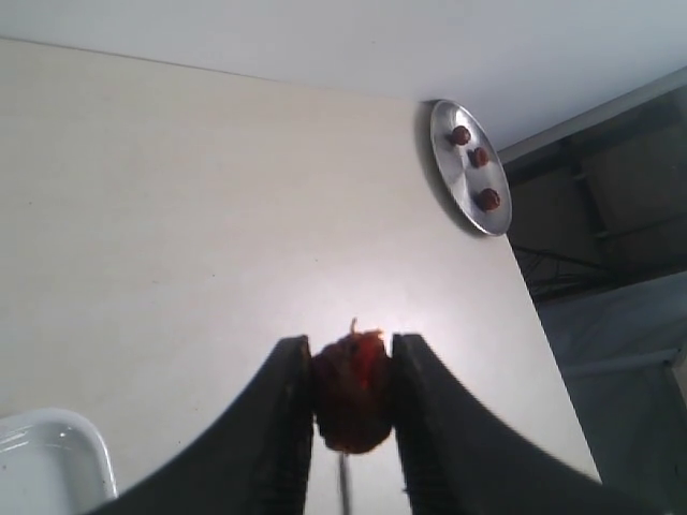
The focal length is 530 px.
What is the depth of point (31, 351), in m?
0.268
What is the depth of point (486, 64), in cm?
66.8
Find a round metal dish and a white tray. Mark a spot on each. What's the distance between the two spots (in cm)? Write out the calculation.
Round metal dish: at (464, 179), depth ≈ 73.1 cm
White tray: at (56, 469), depth ≈ 25.7 cm
Gap in the image plane ≈ 36.0 cm
Depth gap = 73.1 − 25.7 = 47.4 cm
Straight-line distance = √(gap in the image plane² + depth gap²) = √(36.0² + 47.4²) = 59.5 cm
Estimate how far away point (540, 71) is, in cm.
78.6
